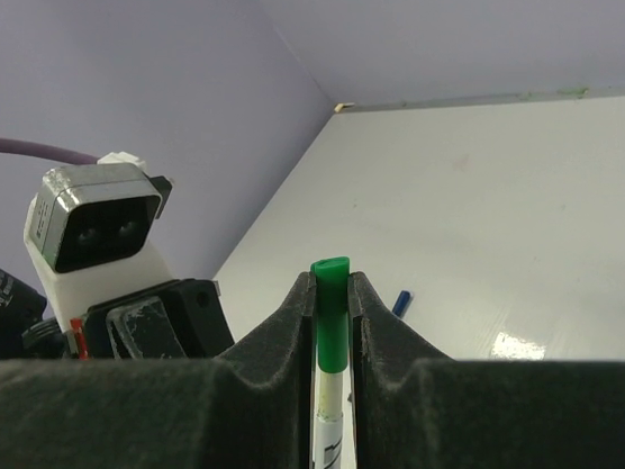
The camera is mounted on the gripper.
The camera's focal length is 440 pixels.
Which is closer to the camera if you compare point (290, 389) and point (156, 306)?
Point (290, 389)

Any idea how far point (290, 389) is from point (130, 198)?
0.150 meters

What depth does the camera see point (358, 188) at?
0.721 meters

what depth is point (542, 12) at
0.508 meters

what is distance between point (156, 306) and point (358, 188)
0.551 meters

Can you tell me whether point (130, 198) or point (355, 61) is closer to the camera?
Point (130, 198)

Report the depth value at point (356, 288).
0.124 meters

